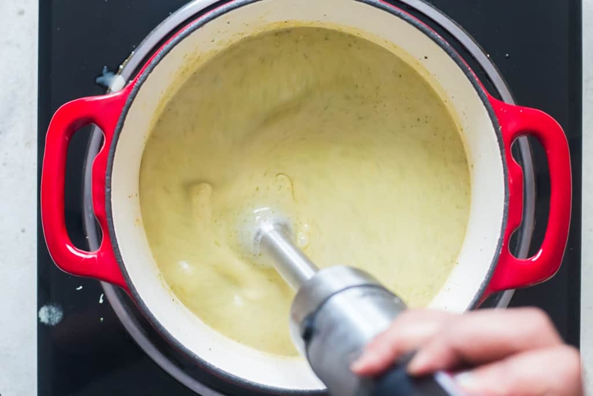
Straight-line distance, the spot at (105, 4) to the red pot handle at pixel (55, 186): 13.1 centimeters.
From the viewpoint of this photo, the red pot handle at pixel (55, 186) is 46.6 centimeters away.
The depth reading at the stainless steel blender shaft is 49.6 centimeters.
